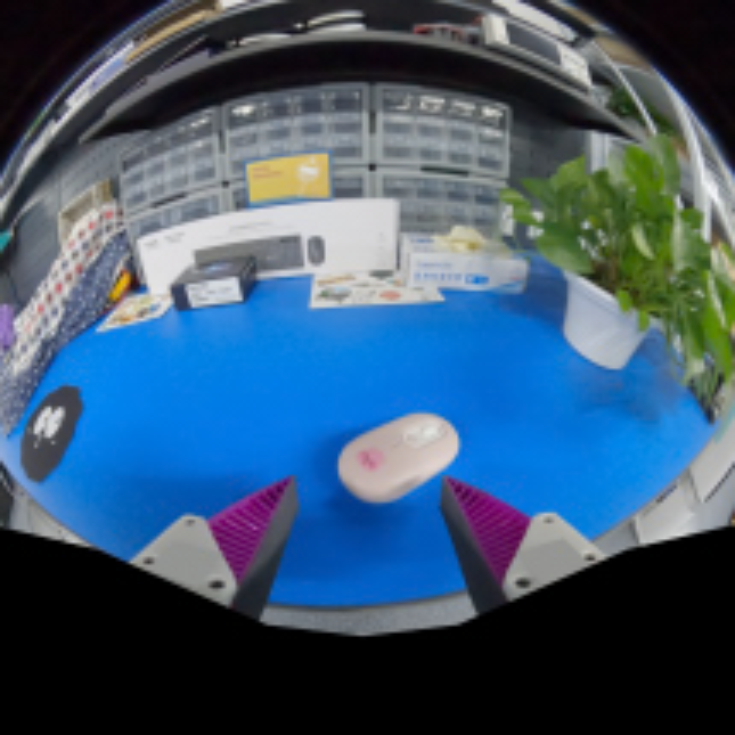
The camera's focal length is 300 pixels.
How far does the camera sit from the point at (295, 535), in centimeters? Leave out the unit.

18.8

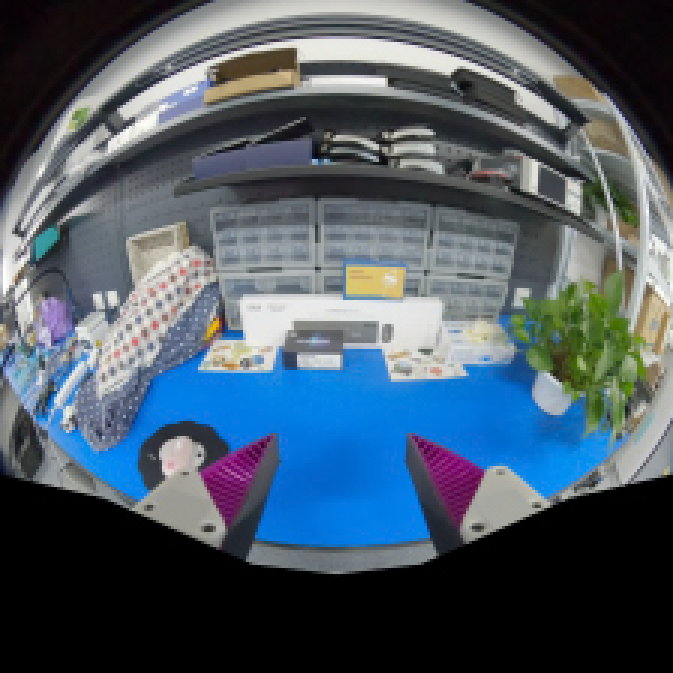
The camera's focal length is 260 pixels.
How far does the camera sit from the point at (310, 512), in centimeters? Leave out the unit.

34.1

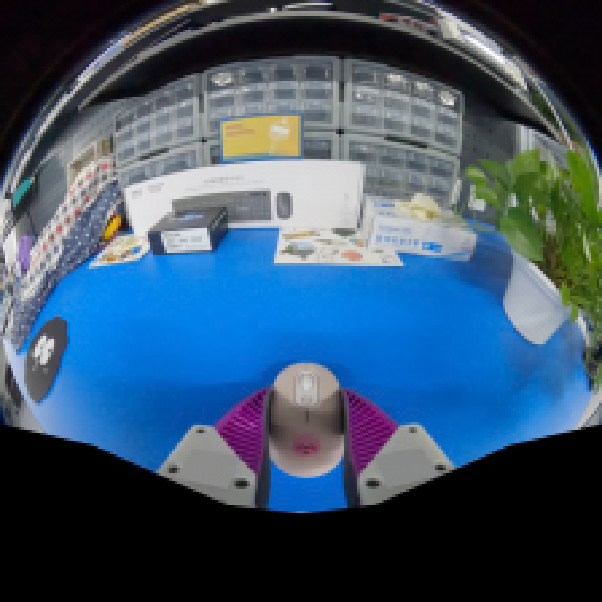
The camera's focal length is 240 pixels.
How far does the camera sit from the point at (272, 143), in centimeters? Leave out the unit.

34.7

